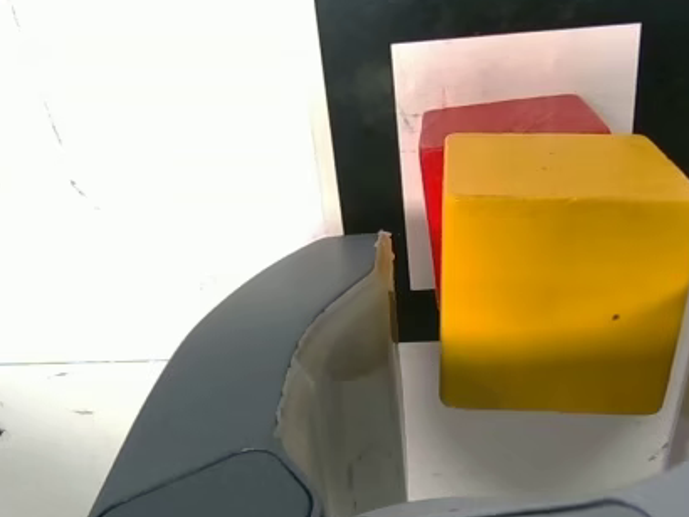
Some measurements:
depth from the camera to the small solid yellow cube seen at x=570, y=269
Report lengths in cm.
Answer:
The depth is 10.3 cm.
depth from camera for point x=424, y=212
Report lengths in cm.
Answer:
The depth is 18.6 cm.
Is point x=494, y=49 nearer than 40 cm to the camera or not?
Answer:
yes
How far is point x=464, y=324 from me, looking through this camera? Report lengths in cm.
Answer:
11.0 cm.
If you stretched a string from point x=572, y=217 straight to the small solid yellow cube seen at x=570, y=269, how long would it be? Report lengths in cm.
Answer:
Approximately 0.9 cm.
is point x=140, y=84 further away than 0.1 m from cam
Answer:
yes
